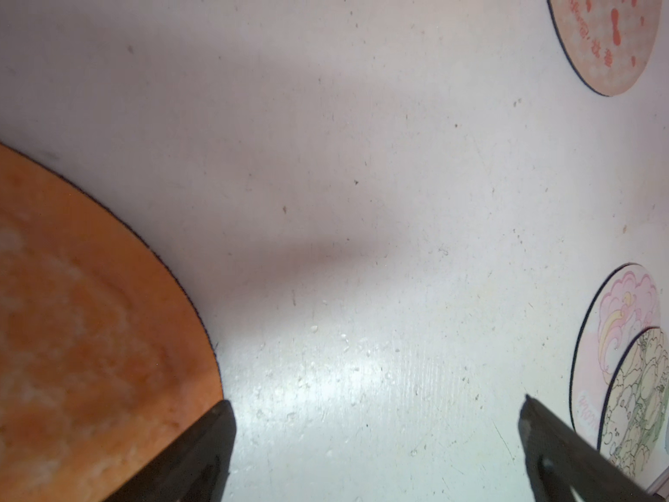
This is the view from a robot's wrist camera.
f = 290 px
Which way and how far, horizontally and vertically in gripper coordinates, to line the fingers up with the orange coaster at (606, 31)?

Shift 18.4 centimeters right and 13.3 centimeters up.

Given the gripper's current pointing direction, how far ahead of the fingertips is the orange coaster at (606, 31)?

21.4 centimeters or so.

